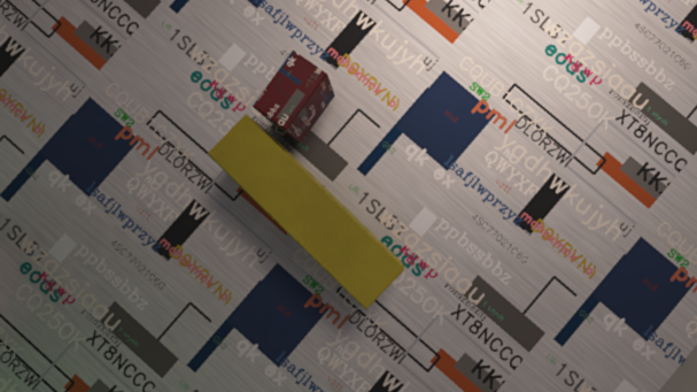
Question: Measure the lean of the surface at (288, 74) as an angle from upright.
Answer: 90°

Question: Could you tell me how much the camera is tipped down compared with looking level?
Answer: 87°

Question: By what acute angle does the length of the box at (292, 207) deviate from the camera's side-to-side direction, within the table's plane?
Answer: 44°

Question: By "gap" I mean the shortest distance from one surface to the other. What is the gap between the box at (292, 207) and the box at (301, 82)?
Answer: 5 mm

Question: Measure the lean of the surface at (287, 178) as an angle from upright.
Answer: 90°

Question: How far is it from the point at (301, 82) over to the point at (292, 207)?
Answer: 67 mm

